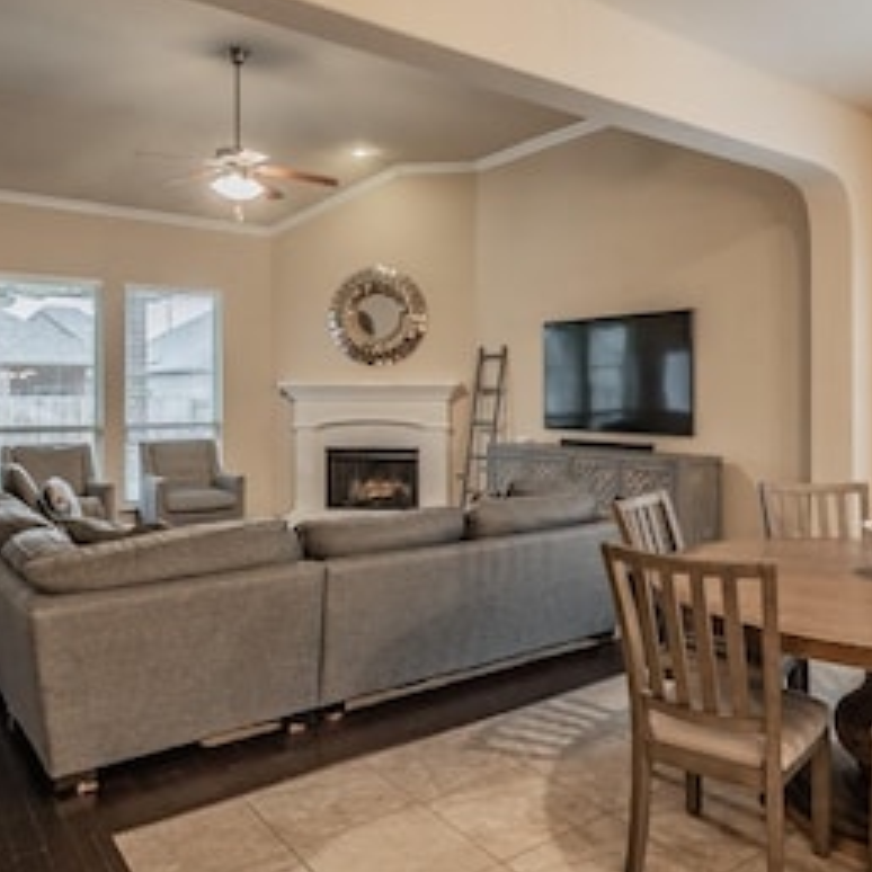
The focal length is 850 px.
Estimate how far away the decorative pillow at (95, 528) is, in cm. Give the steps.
Opposite edges: (54, 521), (136, 533)
Actual size ≈ 37.5 cm
Size in pixels = √((136 - 54)² + (533 - 521)²) = 83 px
Depth = focal length × actual size / size in pixels = 850 × 37.5 / 83 = 384.0 cm
